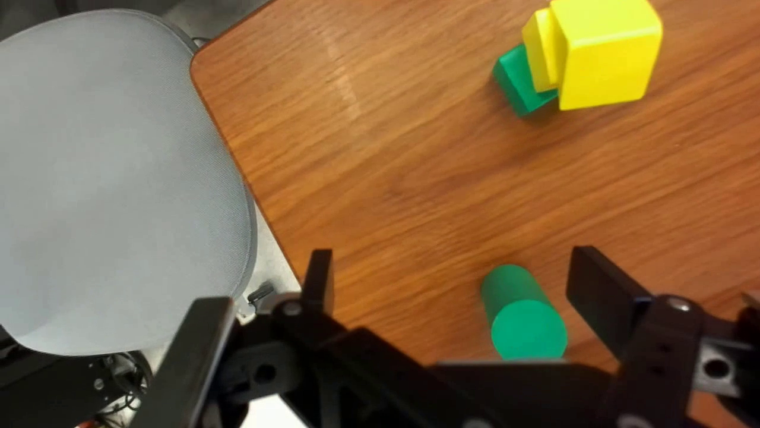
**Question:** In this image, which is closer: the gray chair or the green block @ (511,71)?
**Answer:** green block

